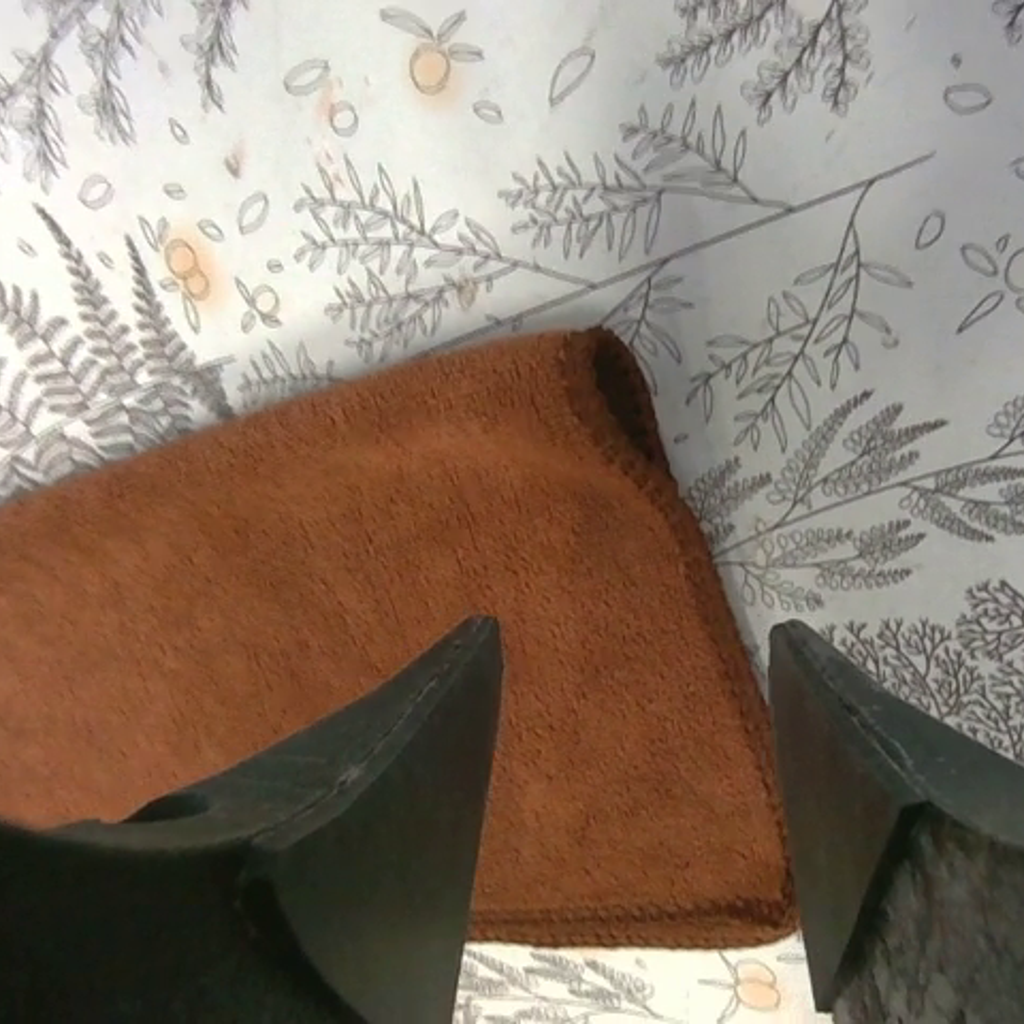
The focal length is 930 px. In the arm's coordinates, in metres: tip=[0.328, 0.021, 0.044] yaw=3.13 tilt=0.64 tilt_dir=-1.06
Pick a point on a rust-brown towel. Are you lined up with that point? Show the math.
Rust-brown towel: at (48, 660)
Going straight down, the gripper lands at: (708, 541)
Offset right in the image ≈ -0.198 m
Offset up in the image ≈ -0.061 m
Image right, in the arm's axes = (cos(yaw), sin(yaw)) = (cos(3.13), sin(3.13)) = (-1.000, 0.012)
Image up, in the arm's axes = (-sin(yaw), cos(yaw)) = (-0.012, -1.000)
Move = offset right · image right + offset up · image up = -0.198 · (-1.000, 0.012) + (-0.061) · (-0.012, -1.000) = (0.199, 0.059) m
New position = tip + move = (0.328, 0.021) + (0.199, 0.059) = (0.527, 0.080) m
Distance to move = √(0.199² + 0.059²) = 0.208 m
Lined up (within 0.02 m)? 0.208 ≥ 0.02, so no
